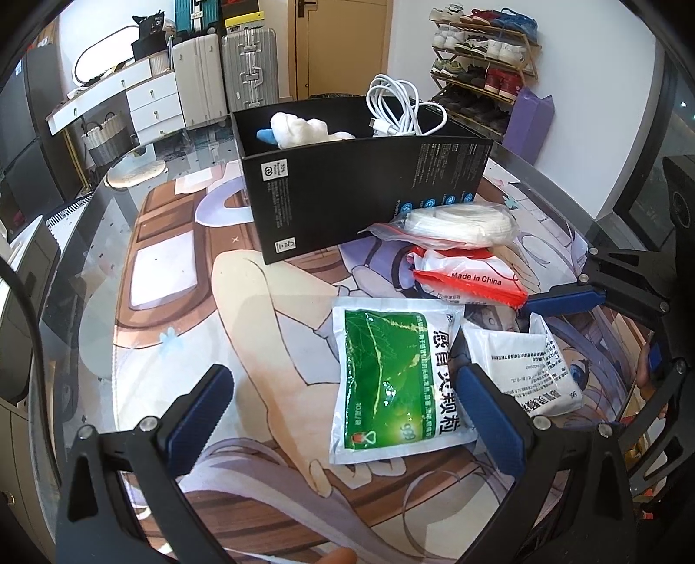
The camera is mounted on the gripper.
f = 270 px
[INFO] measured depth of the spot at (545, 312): 5.2 in
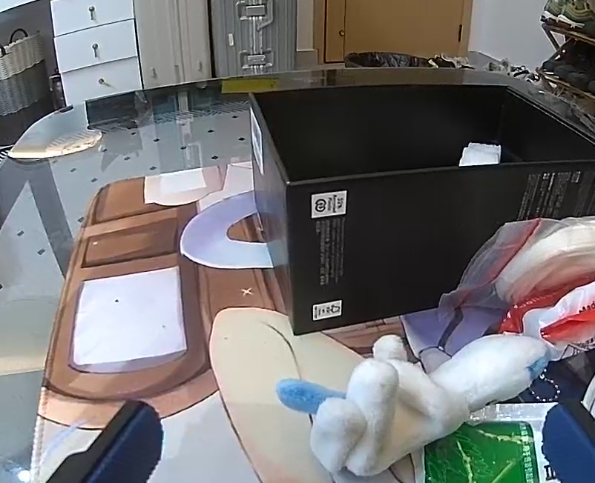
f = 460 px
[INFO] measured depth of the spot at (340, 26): 88.6 in
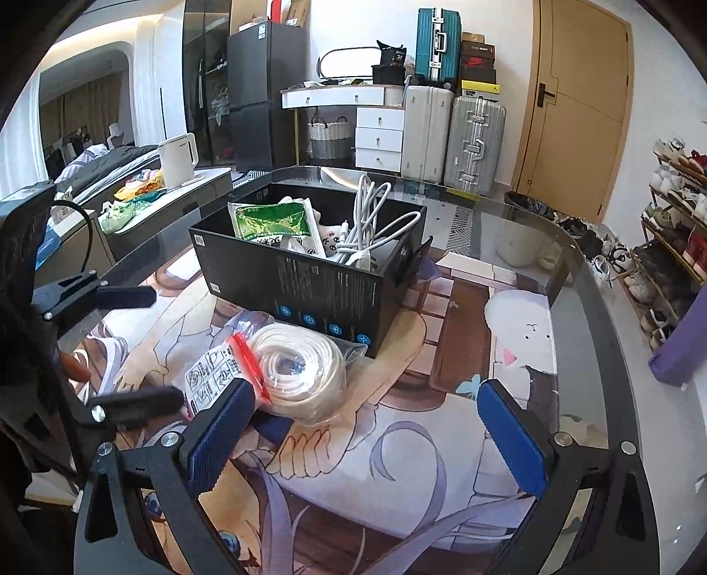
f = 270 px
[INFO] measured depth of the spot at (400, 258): 6.9 in
